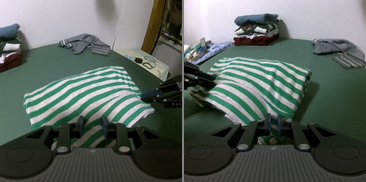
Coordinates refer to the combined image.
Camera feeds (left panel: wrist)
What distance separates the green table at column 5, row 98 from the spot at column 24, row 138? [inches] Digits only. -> 10.5
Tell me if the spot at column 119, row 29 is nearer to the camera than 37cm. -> no
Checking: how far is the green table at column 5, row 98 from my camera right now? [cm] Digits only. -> 23.5
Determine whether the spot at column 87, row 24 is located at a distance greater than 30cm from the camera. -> yes
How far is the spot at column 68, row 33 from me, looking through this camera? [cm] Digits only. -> 61.8
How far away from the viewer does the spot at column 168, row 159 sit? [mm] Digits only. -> 39
